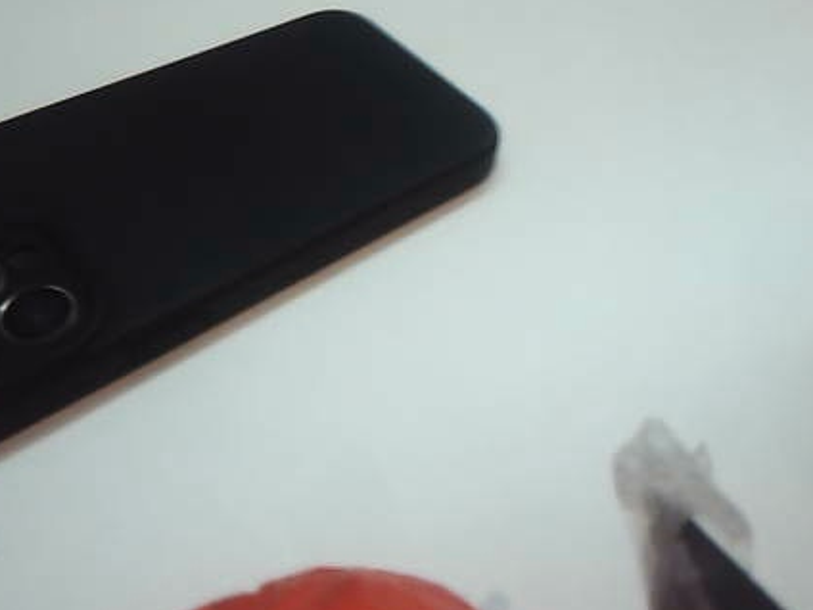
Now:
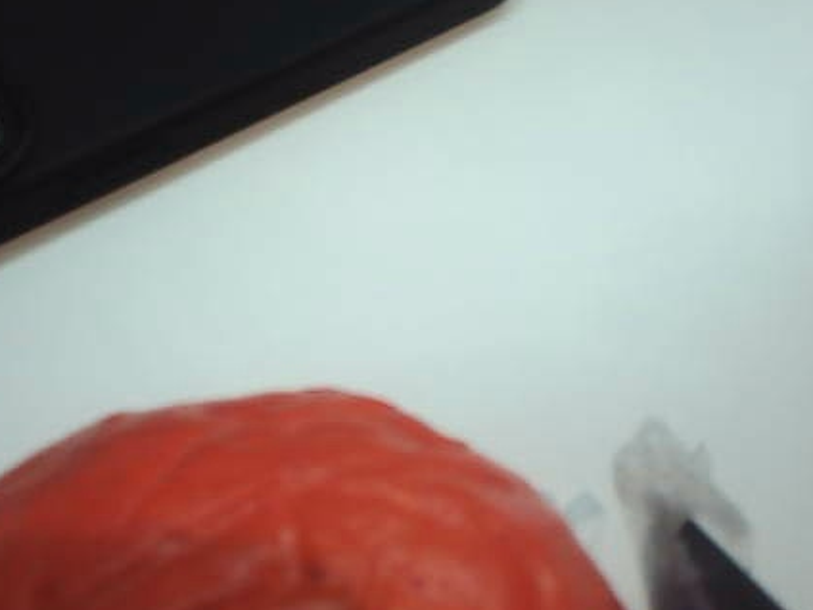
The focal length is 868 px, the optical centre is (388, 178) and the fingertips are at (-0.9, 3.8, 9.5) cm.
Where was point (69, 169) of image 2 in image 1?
[133, 337]
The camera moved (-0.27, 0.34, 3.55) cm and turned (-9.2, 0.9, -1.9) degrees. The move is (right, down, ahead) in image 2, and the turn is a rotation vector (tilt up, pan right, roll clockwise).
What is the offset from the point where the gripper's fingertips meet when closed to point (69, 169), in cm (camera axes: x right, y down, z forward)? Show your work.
Match in image 1: (133, 337)
Lens distortion: small
Without the rotation = (133, 337) rotated by (9.2, -0.9, 1.9) degrees = (119, 188)
Disparity in x = 119 - 69 = 50 px
Pixels from centre = 119 - 388 = -269 px
Depth = (focal length * move right - pixels from centre * move ahead) / disparity = (868 * (-0.27) - (-269) * 3.55) / 50 = (-234.36 - (-954.95)) / 50 = 720.59 / 50 = 14.4 cm
Right of the camera = (x - centre x) * depth / focal length = (69 - 388) * 14.4 / 868 = -5.3 cm
Down from the camera = (y - centre y) * depth / focal length = (169 - 178) * 14.4 / 868 = -0.1 cm
Offset = (right, down, depth) - fingertips = (-5.3, -0.1, 14.4) - (-0.9, 3.8, 9.5) = (-4.4, -3.9, 4.9) cm
If I closed now, would that point be between the fingertips? no
